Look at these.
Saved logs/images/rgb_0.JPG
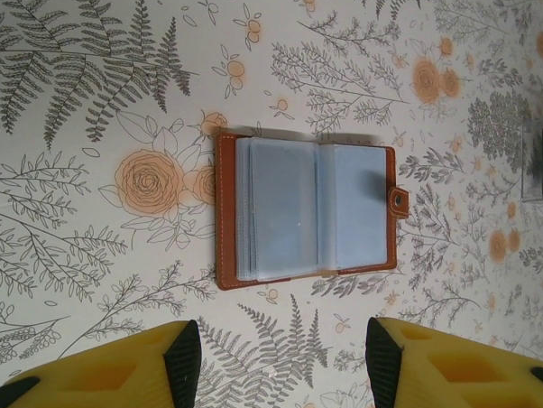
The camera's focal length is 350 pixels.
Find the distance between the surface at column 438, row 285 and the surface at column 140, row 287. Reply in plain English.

The real-world distance between the surface at column 438, row 285 and the surface at column 140, row 287 is approximately 0.293 m.

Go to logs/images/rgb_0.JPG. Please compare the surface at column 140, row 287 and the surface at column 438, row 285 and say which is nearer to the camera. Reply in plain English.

Between the surface at column 140, row 287 and the surface at column 438, row 285, the lens is nearest to the surface at column 140, row 287.

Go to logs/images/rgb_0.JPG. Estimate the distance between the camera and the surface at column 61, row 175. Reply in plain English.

Looking through the camera, the surface at column 61, row 175 is about 0.191 m away.

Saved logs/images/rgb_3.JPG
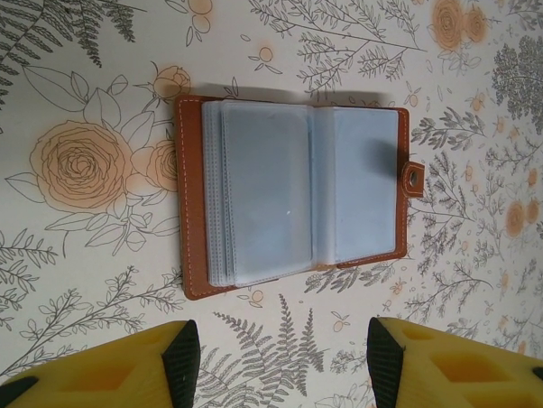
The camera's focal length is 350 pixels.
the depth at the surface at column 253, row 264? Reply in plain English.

By my estimate, the surface at column 253, row 264 is 0.189 m from the camera.

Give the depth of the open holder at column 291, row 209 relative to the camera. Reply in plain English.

From where the picture was taken, the open holder at column 291, row 209 is about 0.199 m away.

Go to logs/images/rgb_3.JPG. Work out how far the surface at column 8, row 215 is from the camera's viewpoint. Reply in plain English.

The scene depth at the surface at column 8, row 215 is 0.145 m.

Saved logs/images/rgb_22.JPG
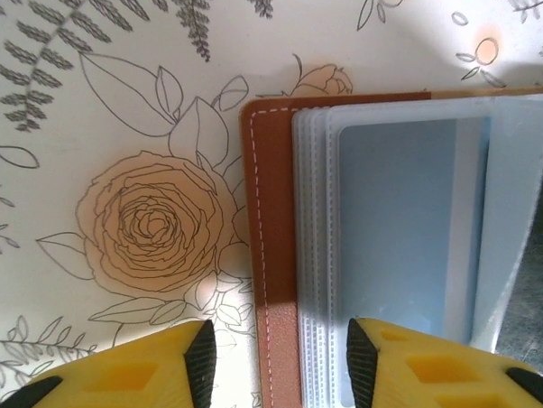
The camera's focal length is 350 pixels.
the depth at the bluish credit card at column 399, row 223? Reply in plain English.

The picture puts the bluish credit card at column 399, row 223 at a depth of 0.107 m.

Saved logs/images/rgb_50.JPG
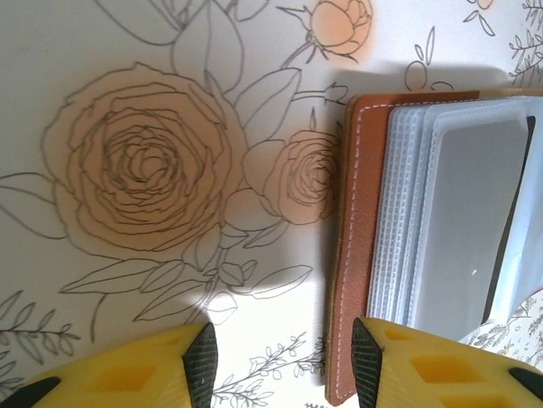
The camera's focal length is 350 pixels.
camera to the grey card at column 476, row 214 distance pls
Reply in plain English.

The grey card at column 476, row 214 is at a depth of 0.115 m.

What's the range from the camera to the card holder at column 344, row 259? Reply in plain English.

The camera sees the card holder at column 344, row 259 at a depth of 0.102 m.

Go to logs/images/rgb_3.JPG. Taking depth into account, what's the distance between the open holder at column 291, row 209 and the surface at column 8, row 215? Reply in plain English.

The estimated distance from the surface at column 8, row 215 to the open holder at column 291, row 209 is 0.132 m.

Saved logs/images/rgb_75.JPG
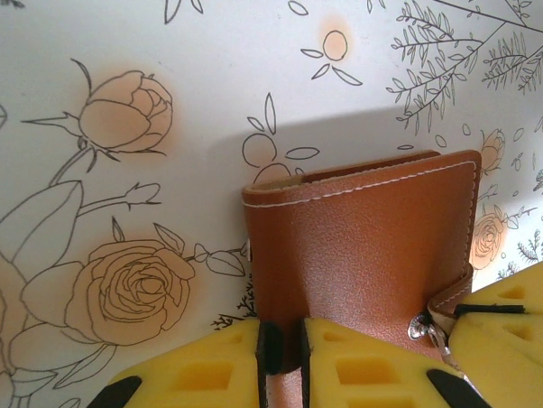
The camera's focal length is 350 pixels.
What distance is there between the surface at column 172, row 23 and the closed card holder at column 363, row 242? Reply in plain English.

Between the surface at column 172, row 23 and the closed card holder at column 363, row 242, the distance is 0.068 m.

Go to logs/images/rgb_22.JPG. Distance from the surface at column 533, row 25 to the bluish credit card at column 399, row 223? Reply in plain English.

The 3D distance between the bluish credit card at column 399, row 223 and the surface at column 533, row 25 comes to 0.079 m.

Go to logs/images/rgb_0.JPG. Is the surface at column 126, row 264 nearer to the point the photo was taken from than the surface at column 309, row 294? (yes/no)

yes

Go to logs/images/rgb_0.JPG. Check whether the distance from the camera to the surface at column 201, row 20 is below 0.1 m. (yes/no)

no

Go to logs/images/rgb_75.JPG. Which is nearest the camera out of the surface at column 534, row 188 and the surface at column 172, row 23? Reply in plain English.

Between the surface at column 172, row 23 and the surface at column 534, row 188, the nearer to the camera turns out to be the surface at column 172, row 23.

